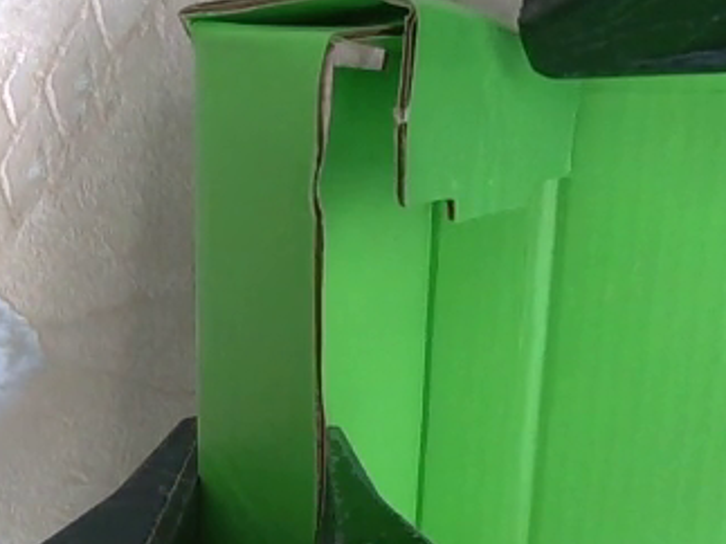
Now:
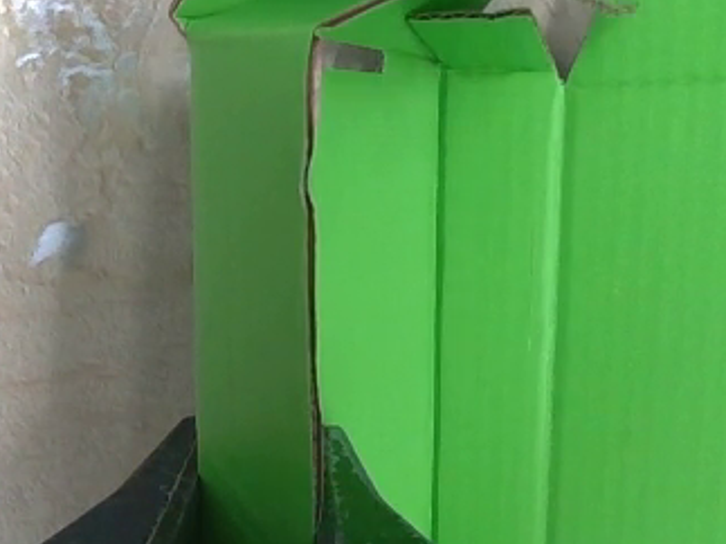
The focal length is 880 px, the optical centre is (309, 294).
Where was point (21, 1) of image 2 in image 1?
hidden
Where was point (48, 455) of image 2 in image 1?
hidden
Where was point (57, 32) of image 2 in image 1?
hidden
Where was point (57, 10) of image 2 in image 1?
hidden
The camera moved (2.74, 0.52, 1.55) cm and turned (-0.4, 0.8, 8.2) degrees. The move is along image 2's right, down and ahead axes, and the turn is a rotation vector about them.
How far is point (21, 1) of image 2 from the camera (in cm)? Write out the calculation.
In image 1: hidden, so can't triangulate
Depth ~ 14.0 cm
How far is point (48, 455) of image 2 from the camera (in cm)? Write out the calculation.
In image 1: hidden, so can't triangulate
Depth ~ 15.4 cm
